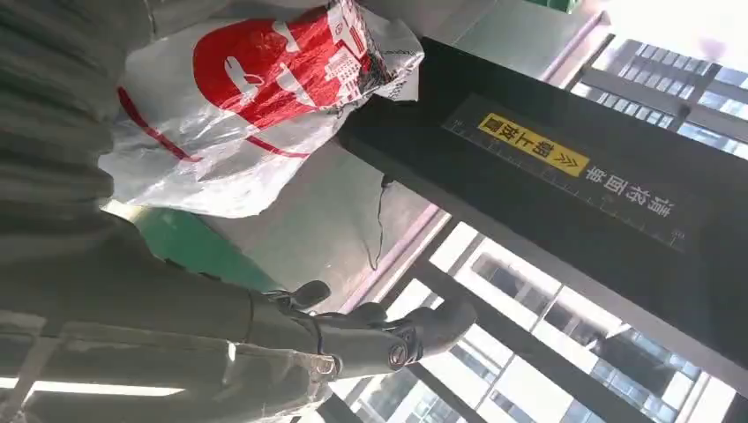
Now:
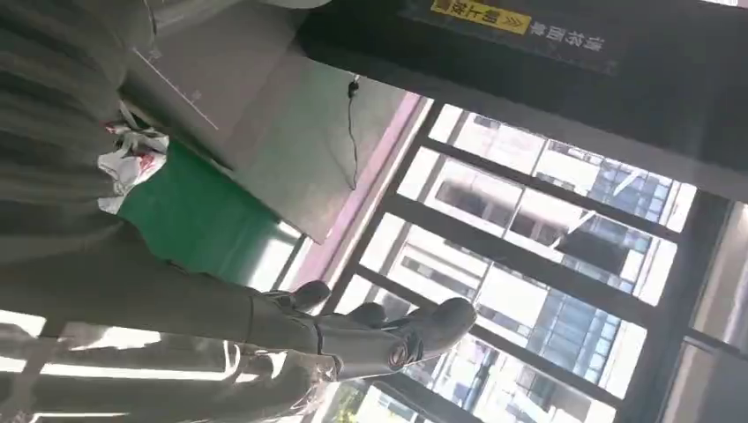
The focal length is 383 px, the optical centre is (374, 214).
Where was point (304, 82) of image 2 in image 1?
[337, 169]
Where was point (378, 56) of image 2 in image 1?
[413, 168]
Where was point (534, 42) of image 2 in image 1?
[587, 188]
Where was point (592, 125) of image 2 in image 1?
[645, 305]
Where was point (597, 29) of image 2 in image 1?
[667, 191]
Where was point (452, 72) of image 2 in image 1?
[488, 203]
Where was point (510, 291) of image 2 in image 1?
[532, 387]
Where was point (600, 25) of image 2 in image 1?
[668, 185]
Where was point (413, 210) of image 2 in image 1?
[441, 282]
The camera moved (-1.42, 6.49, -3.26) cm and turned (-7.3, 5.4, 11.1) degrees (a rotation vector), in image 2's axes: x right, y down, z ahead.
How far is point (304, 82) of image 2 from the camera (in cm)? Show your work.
In image 1: (337, 169)
Lens distortion: small
Corrected for the turn = (337, 169) rotated by (7.3, -5.4, -11.1) degrees = (286, 130)
Shift in y = 130 - 82 = 48 px
Pixels from centre = 130 - 214 = -84 px
Depth = (focal length · move down - pixels from centre · move ahead) / shift = (383 · 6.49 - (-84) · (-3.26)) / 48 = (2485.67 - 273.84) / 48 = 2211.83 / 48 = 46.1 cm
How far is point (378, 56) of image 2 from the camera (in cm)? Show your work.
In image 1: (413, 168)
Lens distortion: small
Corrected for the turn = (413, 168) rotated by (7.3, -5.4, -11.1) degrees = (363, 115)
Shift in y = 115 - 56 = 59 px
Pixels from centre = 115 - 214 = -99 px
Depth = (focal length · move down - pixels from centre · move ahead) / shift = (383 · 6.49 - (-99) · (-3.26)) / 59 = (2485.67 - 322.74) / 59 = 2162.93 / 59 = 36.7 cm
